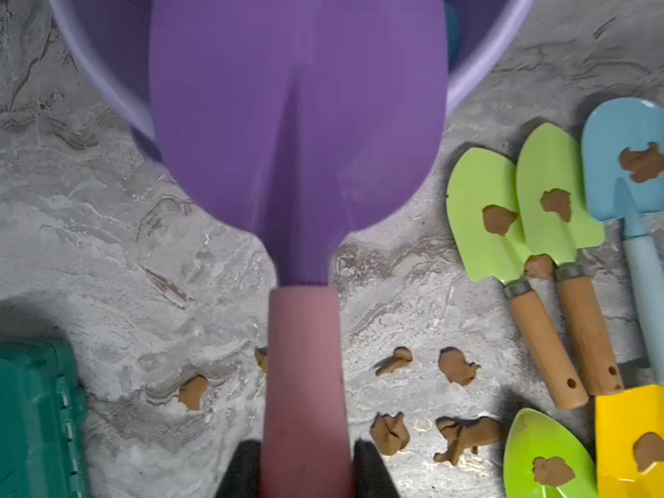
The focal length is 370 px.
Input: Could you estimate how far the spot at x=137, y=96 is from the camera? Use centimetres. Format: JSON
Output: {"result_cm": 14.5}
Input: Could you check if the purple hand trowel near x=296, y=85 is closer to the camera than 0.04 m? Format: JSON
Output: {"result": false}
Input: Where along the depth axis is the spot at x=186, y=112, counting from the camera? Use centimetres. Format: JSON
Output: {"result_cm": 9.4}
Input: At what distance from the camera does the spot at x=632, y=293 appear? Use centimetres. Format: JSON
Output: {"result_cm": 30.7}
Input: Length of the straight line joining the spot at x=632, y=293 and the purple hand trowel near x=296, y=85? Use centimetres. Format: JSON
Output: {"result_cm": 33.5}
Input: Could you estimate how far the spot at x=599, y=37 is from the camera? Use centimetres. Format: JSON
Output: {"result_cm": 31.8}
